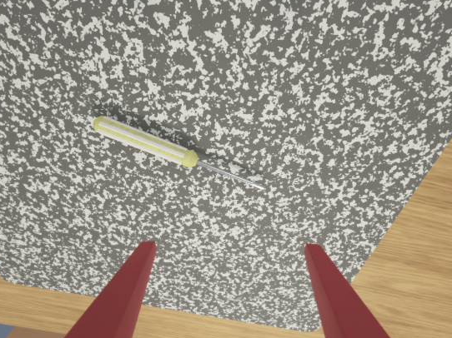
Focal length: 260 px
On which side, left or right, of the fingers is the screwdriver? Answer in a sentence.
Compared with the jaws, the screwdriver is off to the left.

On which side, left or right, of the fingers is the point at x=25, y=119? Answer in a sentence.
Compared with the jaws, the point at x=25, y=119 is off to the left.

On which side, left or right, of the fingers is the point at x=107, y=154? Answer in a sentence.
Compared with the jaws, the point at x=107, y=154 is off to the left.

